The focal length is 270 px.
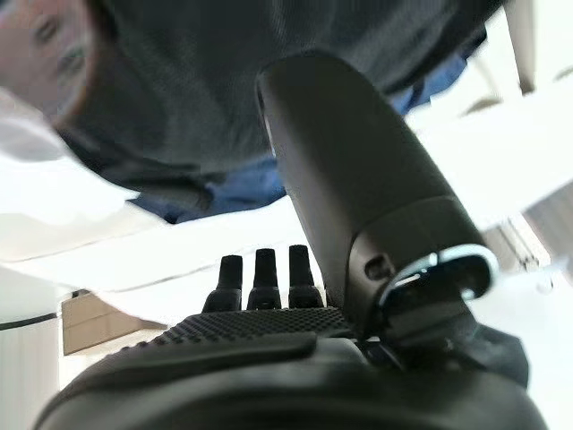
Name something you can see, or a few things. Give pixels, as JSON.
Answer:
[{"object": "dark cloth", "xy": [224, 81]}]

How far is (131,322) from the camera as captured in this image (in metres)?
1.129
